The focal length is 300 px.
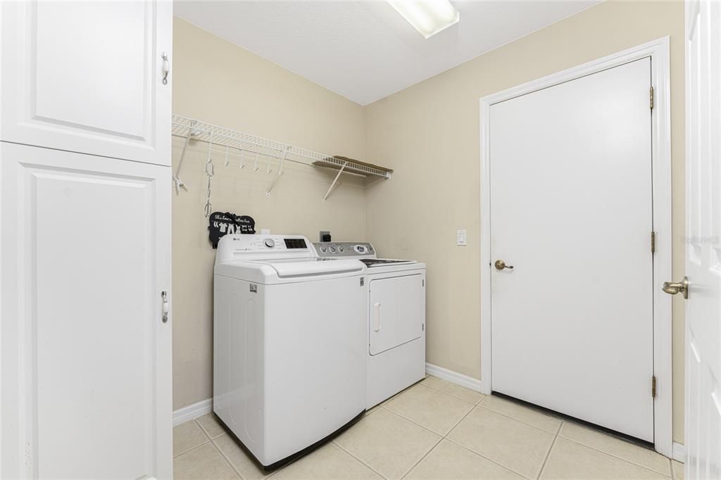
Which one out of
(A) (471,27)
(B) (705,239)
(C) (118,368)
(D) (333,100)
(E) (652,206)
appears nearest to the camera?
(B) (705,239)

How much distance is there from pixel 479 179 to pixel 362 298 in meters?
1.23

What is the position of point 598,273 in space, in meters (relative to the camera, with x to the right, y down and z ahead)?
(1.37, 0.19, 1.75)

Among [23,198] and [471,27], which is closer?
[23,198]

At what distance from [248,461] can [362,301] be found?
986mm

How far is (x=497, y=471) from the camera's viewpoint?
57.2 inches

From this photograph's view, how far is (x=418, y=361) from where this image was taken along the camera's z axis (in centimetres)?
238

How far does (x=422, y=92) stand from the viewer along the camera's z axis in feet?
8.43

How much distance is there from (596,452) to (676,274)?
1001 millimetres

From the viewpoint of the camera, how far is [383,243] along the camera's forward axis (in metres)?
2.87

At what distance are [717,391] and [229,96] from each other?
8.24ft

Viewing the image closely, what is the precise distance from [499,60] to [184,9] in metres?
2.04

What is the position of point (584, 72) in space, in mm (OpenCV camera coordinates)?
(1319, -991, 1796)

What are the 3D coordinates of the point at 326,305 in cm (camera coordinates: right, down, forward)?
(-18, 35, 163)

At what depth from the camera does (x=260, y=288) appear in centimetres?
145

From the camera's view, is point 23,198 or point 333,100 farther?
point 333,100

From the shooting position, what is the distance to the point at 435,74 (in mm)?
2473

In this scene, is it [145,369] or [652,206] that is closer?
[145,369]

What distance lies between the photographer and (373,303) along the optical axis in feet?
6.53

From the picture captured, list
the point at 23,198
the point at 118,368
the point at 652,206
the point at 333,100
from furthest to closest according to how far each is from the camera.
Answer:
the point at 333,100 > the point at 652,206 > the point at 118,368 > the point at 23,198

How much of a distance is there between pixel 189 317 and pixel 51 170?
1205mm

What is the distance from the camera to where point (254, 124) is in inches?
85.9

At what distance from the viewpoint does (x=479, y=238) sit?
7.31ft
